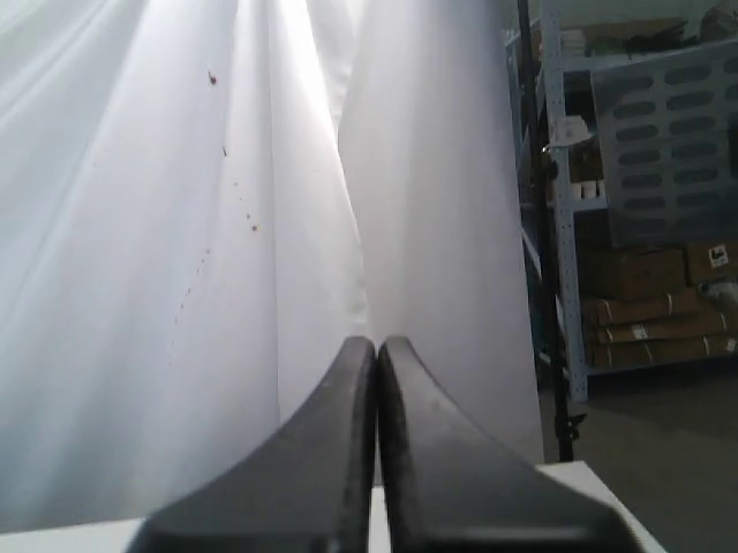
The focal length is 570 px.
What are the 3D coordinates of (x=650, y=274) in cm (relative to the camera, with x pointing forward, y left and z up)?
(303.3, -149.9, -11.6)

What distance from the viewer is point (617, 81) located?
939 millimetres

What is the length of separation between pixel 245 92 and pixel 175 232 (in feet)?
0.748

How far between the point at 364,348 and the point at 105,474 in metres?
0.889

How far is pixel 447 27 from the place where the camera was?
93.8cm

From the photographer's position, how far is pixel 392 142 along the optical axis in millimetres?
930

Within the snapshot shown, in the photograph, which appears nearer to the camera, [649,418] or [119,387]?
[119,387]

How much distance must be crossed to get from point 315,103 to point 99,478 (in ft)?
2.092

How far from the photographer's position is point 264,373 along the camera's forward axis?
33.22 inches

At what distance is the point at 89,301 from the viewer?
83.7 cm

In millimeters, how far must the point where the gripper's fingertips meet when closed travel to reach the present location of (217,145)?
761

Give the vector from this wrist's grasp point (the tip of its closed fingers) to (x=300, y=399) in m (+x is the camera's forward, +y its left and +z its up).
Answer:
(0.706, 0.099, -0.179)

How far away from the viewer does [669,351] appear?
3.125 metres

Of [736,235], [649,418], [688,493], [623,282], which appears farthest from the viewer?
[623,282]

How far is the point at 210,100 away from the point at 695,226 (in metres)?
0.802

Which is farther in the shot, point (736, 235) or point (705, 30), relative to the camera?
point (705, 30)

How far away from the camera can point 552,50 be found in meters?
2.769

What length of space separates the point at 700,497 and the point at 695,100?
1.708m

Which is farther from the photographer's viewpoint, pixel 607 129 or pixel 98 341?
pixel 607 129

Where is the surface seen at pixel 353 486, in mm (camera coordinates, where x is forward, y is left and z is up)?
(63, 2, -26)

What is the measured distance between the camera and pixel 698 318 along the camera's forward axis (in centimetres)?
311.6

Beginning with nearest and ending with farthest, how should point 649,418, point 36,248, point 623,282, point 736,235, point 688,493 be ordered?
point 36,248 → point 736,235 → point 688,493 → point 649,418 → point 623,282

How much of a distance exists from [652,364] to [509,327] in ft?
8.519

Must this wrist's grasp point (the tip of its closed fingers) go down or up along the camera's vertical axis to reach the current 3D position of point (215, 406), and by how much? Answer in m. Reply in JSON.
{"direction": "down", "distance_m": 0.193}

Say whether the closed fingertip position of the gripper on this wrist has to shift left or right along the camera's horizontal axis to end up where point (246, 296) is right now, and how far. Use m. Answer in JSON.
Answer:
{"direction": "left", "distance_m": 0.181}

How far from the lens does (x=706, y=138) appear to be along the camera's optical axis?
90.2 cm

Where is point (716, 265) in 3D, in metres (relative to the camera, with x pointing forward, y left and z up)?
(3.062, -1.861, -0.067)
